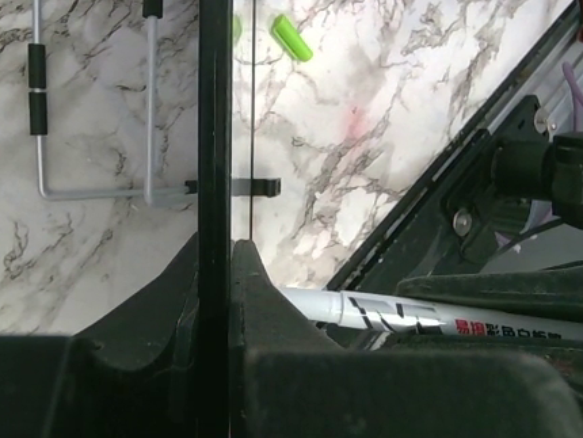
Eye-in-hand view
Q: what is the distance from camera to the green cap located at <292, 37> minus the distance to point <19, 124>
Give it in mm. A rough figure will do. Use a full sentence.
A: The extra depth of the green cap located at <292, 37> over point <19, 124> is 104 mm.
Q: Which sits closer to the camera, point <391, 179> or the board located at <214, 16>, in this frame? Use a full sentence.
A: Looking at point <391, 179> and the board located at <214, 16>, the camera sits closer to the board located at <214, 16>.
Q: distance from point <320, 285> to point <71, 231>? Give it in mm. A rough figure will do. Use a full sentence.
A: As the crow flies, point <320, 285> to point <71, 231> is 228 mm.
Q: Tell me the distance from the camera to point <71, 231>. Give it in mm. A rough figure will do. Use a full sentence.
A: The distance between the lens and point <71, 231> is 332 mm.
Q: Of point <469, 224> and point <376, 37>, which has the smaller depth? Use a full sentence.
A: Of point <469, 224> and point <376, 37>, the camera is closer to point <376, 37>.
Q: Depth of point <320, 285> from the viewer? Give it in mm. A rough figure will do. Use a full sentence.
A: The depth at point <320, 285> is 479 mm.
